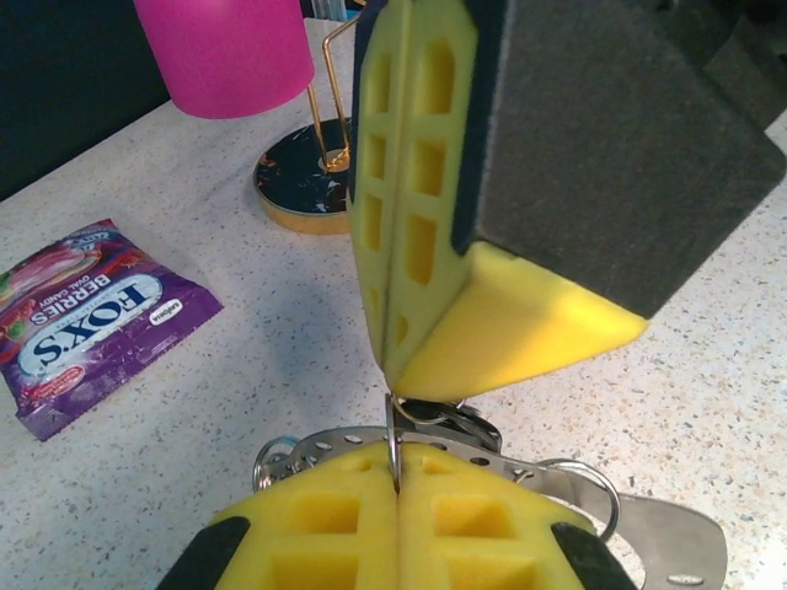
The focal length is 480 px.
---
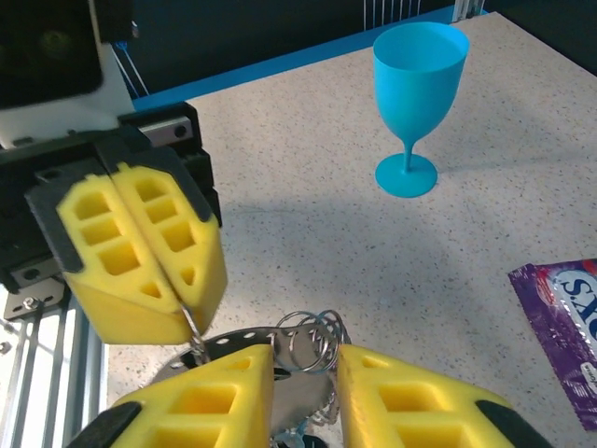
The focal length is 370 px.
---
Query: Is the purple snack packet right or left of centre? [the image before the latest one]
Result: left
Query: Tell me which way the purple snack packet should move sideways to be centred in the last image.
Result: left
